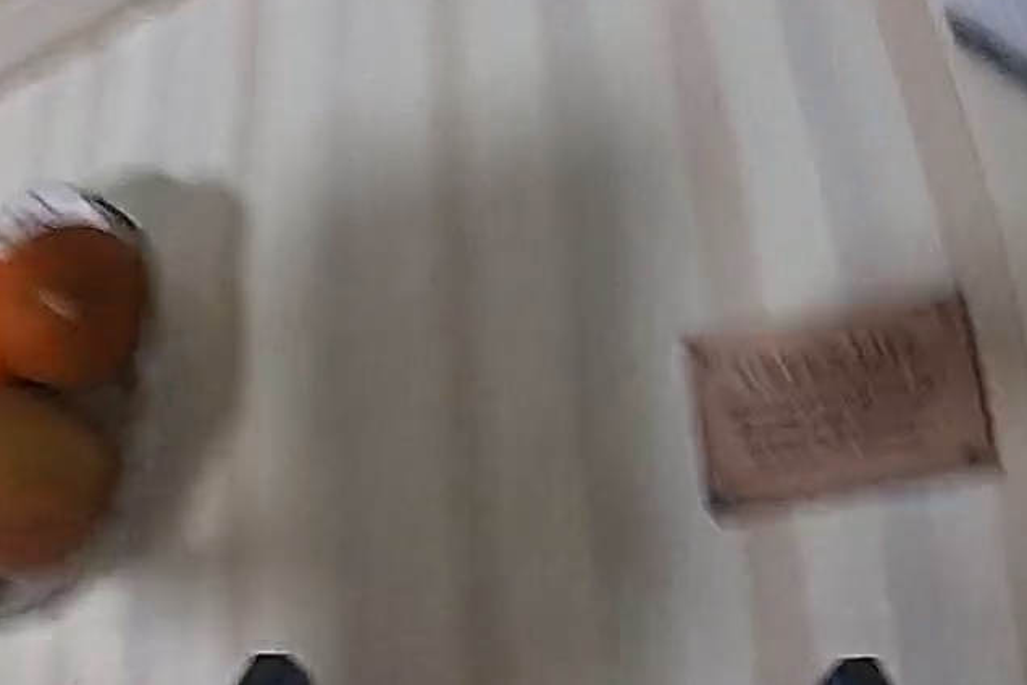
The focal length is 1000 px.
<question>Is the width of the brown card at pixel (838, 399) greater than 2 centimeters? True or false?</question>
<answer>True</answer>
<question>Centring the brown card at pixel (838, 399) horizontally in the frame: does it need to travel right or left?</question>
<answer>Left</answer>
